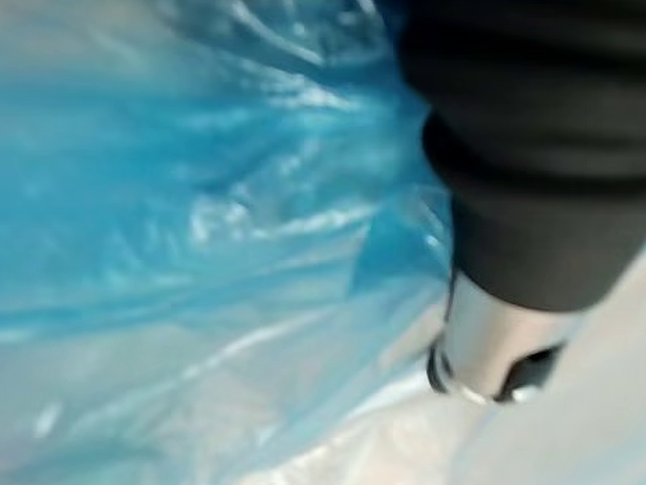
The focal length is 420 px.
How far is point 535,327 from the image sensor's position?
8.65 inches

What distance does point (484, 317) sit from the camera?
229mm

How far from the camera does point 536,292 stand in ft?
0.672

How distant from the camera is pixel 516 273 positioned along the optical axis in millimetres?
203
